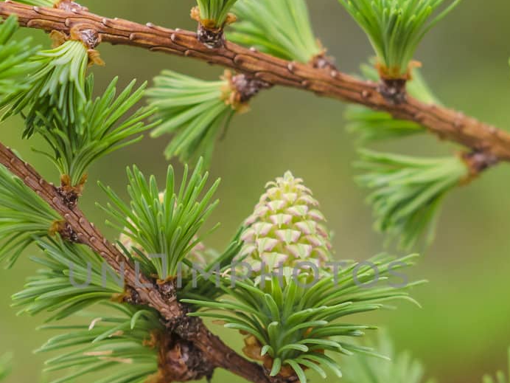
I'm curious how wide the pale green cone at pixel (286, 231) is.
1.2 centimeters.
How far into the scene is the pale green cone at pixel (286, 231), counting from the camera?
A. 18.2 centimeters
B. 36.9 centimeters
A
